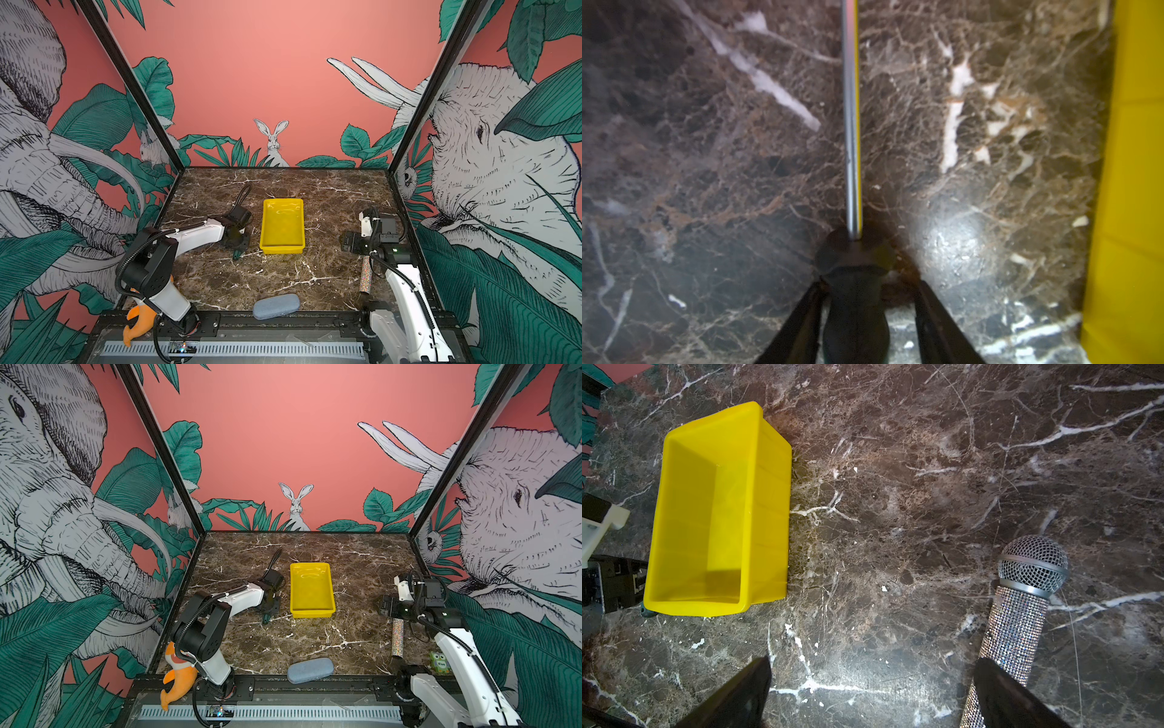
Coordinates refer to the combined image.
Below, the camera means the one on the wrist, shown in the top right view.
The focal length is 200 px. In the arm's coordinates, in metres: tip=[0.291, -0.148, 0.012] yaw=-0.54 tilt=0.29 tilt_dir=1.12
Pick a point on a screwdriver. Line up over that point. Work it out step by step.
Screwdriver: at (852, 126)
Going straight down, the gripper lands at: (866, 295)
Gap right in the picture ~ -0.006 m
Gap up in the picture ~ 0.070 m
Picture right, in the arm's axes = (cos(yaw), sin(yaw)) = (cos(-0.54), sin(-0.54)) = (0.858, -0.514)
Picture up, in the arm's axes = (-sin(yaw), cos(yaw)) = (0.514, 0.858)
Move = gap right * picture right + gap up * picture up = -0.006 * (0.858, -0.514) + 0.070 * (0.514, 0.858) = (0.031, 0.063) m
Target = tip + move = (0.291, -0.148) + (0.031, 0.063) = (0.322, -0.085) m
Distance to move = sqrt(0.031**2 + 0.063**2) = 0.070 m
Lined up before moving (within 0.02 m)? 0.070 >= 0.02, so no
